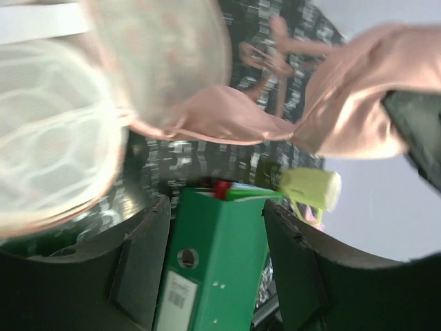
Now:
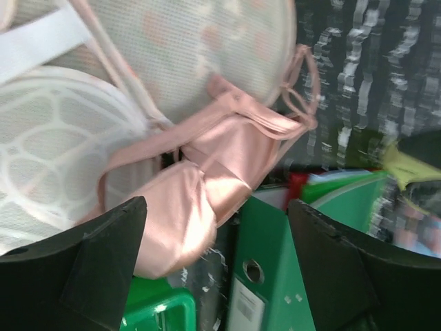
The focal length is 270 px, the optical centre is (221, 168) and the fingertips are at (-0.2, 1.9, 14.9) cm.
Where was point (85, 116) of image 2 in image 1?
[68, 91]
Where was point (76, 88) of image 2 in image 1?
[68, 65]
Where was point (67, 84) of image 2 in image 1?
[63, 60]
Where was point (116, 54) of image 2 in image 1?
[104, 50]
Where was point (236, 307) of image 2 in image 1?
[168, 299]
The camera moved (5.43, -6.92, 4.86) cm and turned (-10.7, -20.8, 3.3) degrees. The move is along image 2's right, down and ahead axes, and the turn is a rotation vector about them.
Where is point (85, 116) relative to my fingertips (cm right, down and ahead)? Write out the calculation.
Same point in image 1: (68, 91)
Lens distortion: small
Without the rotation = (68, 91) rotated by (10.7, 20.8, -3.3) degrees = (169, 52)
Parallax in x = 169 - 85 = 84 px
Pixels from centre = 169 - 221 = -52 px
Depth = (focal length * move right - pixels from centre * move ahead) / parallax = (270 * 5.43 - (-52) * 4.86) / 84 = (1466.1 - (-252.72)) / 84 = 1718.82 / 84 = 20.5 cm
Right of the camera = (x - centre x) * depth / focal length = (85 - 221) * 20.5 / 270 = -10.3 cm
Down from the camera = (y - centre y) * depth / focal length = (116 - 168) * 20.5 / 270 = -3.9 cm
From the fingertips = (right, down, depth) - fingertips = (-10.3, -3.9, 20.5) - (-0.2, 1.9, 14.9) = (-10.1, -5.8, 5.6) cm
Would the fingertips close on that exact spot? no
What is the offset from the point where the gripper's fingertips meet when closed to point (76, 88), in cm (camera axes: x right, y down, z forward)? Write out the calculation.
Same point in image 1: (68, 65)
Lens distortion: small
Without the rotation = (68, 65) rotated by (10.7, 20.8, -3.3) degrees = (166, 26)
Parallax in x = 166 - 76 = 90 px
Pixels from centre = 166 - 221 = -55 px
Depth = (focal length * move right - pixels from centre * move ahead) / parallax = (270 * 5.43 - (-55) * 4.86) / 90 = (1466.1 - (-267.3)) / 90 = 1733.4 / 90 = 19.3 cm
Right of the camera ~ -10.5 cm
Down from the camera ~ -5.8 cm
From the fingertips = (right, down, depth) - fingertips = (-10.5, -5.8, 19.3) - (-0.2, 1.9, 14.9) = (-10.3, -7.7, 4.4) cm
Would the fingertips close on that exact spot? no
